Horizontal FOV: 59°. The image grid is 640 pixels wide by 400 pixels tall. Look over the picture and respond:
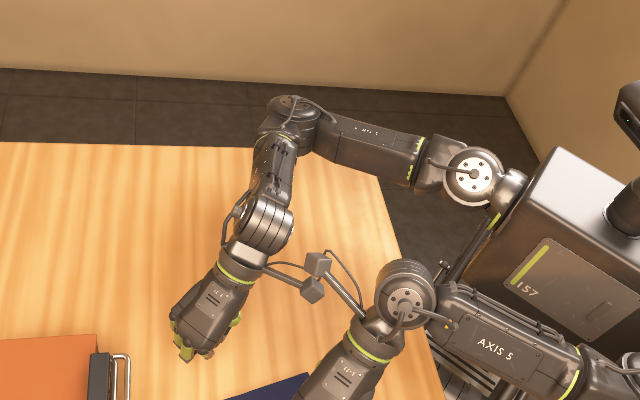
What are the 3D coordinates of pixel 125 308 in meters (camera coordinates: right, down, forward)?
(-0.306, 0.171, 0.886)

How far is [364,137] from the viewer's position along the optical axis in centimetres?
92.5

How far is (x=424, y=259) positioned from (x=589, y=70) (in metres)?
1.042

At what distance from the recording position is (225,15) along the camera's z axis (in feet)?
7.114

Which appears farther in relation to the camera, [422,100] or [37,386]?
[422,100]

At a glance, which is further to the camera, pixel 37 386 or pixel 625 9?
pixel 625 9

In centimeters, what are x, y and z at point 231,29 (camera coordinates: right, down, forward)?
(-34.9, -67.3, 222.3)

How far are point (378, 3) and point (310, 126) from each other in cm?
148.6

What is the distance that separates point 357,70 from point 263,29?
0.481 metres

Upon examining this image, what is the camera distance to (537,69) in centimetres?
257.4

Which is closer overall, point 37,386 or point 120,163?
point 37,386

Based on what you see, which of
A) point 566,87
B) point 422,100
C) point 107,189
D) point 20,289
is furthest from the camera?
point 422,100

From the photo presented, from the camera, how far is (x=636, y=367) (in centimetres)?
61.1

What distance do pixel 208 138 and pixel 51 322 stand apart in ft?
4.616

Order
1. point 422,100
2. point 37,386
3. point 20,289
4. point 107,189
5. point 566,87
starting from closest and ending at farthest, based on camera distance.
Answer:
1. point 37,386
2. point 20,289
3. point 107,189
4. point 566,87
5. point 422,100

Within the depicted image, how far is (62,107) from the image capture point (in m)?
2.118

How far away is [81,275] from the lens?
90.4 cm

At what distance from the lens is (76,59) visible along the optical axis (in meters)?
2.204

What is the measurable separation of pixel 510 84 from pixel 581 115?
0.514 meters

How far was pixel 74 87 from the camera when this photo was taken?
2.195 metres

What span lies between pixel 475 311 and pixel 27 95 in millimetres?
2041

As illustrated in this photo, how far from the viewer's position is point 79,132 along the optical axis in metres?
2.062

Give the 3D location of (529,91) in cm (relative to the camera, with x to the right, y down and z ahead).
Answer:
(97.7, -50.6, 262.9)
